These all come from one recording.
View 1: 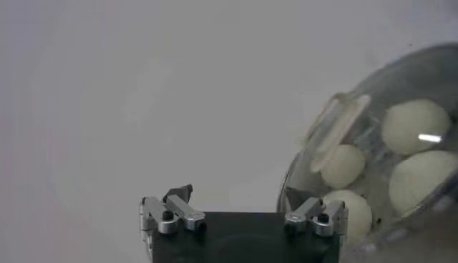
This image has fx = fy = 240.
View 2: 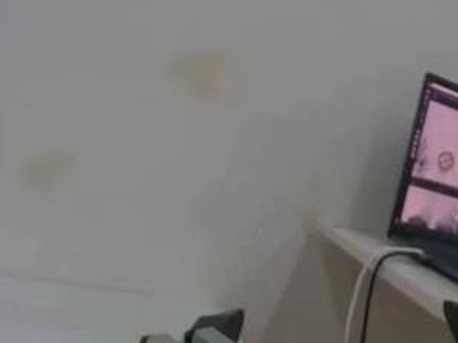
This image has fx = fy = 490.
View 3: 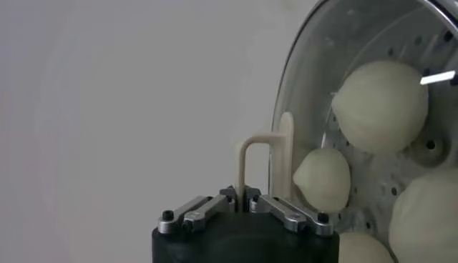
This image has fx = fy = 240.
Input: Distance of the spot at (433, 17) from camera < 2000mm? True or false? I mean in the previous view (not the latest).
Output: True.
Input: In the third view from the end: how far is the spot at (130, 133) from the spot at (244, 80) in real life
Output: 340mm.
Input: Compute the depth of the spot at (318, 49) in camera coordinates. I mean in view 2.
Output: 749mm.
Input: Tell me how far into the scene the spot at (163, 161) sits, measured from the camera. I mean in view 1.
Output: 642mm.
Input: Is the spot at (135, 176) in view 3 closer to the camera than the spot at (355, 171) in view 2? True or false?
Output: True.
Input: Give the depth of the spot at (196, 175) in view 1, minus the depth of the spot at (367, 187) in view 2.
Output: -143mm.
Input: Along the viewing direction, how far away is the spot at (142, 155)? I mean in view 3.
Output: 533mm.
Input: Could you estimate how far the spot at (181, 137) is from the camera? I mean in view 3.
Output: 537mm.
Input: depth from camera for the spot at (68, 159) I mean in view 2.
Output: 699mm.
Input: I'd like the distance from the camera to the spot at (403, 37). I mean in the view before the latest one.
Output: 773mm.
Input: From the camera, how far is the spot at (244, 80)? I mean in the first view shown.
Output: 644mm.
